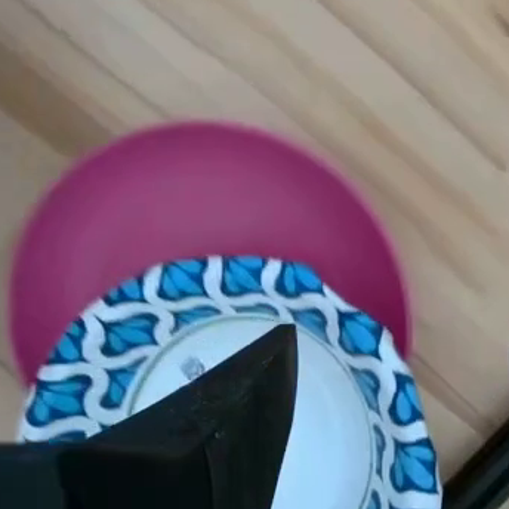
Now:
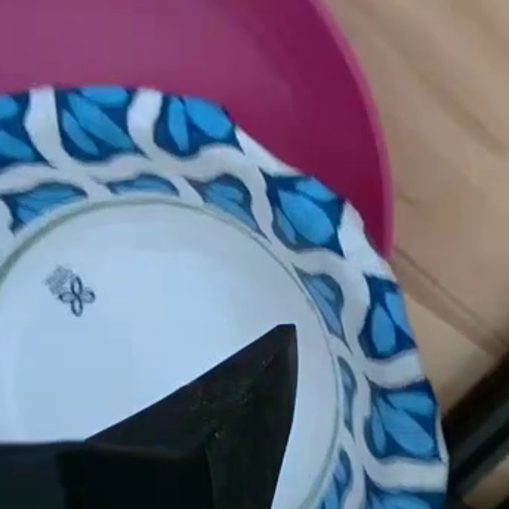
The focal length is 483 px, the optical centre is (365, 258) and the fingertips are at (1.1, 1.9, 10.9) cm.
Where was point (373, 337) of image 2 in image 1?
[397, 411]
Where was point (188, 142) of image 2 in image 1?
[294, 290]
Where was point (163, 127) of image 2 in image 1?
[281, 281]
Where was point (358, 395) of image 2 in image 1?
[386, 450]
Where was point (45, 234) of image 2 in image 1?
[188, 336]
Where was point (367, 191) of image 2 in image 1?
[397, 320]
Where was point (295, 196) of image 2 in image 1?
[354, 323]
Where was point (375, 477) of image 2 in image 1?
[395, 503]
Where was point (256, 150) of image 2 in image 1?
[333, 296]
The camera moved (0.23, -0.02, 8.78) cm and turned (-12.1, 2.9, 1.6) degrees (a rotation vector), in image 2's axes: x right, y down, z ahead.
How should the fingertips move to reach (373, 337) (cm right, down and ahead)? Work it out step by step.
In image 1: (397, 411)
Lens distortion: small
With the camera's turn undone = (397, 411) rotated by (12.1, -2.9, -1.6) degrees = (374, 304)
Parallax in y = 304 - 337 = -33 px
Pixels from centre = 304 - 258 = 46 px
Depth = (focal length * move down - pixels from centre * move ahead) / parallax = (483 * (-0.02) - 46 * 8.78) / (-33) = (-9.66 - 403.88) / (-33) = -413.54 / (-33) = 12.5 cm
Right of the camera = (x - centre x) * depth / focal length = (373 - 365) * 12.5 / 483 = 0.2 cm
Down from the camera = (y - centre y) * depth / focal length = (337 - 258) * 12.5 / 483 = 2.0 cm
From the fingertips = (right, down, depth) - fingertips = (0.2, 2.0, 12.5) - (1.1, 1.9, 10.9) = (-0.9, 0.1, 1.6) cm
Would closing now pinch that exact spot? maybe
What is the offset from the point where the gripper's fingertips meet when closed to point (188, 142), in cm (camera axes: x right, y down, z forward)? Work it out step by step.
In image 1: (294, 290)
Lens distortion: small
With the camera's turn undone = (294, 290) rotated by (12.1, -2.9, -1.6) degrees = (268, 190)
Parallax in x = 268 - 188 = 80 px
Pixels from centre = 268 - 365 = -97 px
Depth = (focal length * move right - pixels from centre * move ahead) / parallax = (483 * 0.23 - (-97) * 8.78) / 80 = (111.09 - (-851.66)) / 80 = 962.75 / 80 = 12.0 cm
Right of the camera = (x - centre x) * depth / focal length = (188 - 365) * 12.0 / 483 = -4.4 cm
Down from the camera = (y - centre y) * depth / focal length = (142 - 258) * 12.0 / 483 = -2.9 cm
From the fingertips = (right, down, depth) - fingertips = (-4.4, -2.9, 12.0) - (1.1, 1.9, 10.9) = (-5.5, -4.8, 1.1) cm
Would closing now pinch that exact spot? no
